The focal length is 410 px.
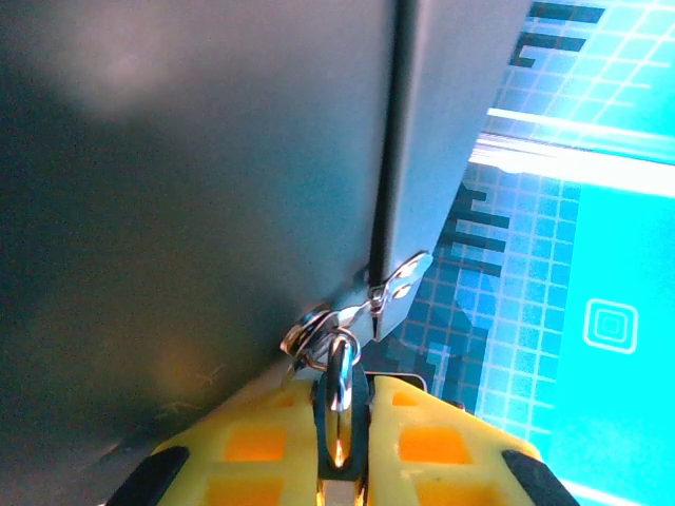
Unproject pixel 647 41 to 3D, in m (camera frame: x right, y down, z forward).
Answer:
(0.358, -0.244, 0.471)

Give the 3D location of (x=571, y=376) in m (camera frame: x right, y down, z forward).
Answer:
(0.358, 0.191, 0.624)

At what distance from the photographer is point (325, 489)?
0.225 ft

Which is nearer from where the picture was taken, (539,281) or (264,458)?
(264,458)

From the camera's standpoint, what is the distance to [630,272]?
0.656 metres

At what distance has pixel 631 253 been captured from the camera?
66.5 cm

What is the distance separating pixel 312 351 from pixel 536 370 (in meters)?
0.649

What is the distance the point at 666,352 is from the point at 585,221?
0.230 meters

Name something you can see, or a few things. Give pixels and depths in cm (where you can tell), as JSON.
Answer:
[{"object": "silvery hasp", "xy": [406, 279]}, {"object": "flat-sided dark grey box", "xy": [191, 157]}, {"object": "silvery-grey shackle", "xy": [338, 369], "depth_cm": 7.4}]

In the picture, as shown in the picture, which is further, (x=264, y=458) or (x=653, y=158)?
(x=653, y=158)

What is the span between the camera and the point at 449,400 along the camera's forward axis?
2.085ft

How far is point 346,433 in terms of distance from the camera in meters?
0.070

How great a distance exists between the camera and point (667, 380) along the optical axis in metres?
0.608

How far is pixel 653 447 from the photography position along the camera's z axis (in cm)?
58.6

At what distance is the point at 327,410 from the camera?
7.2 cm

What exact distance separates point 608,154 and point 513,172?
0.146 m

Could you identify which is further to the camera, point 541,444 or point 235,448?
point 541,444

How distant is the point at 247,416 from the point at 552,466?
680mm
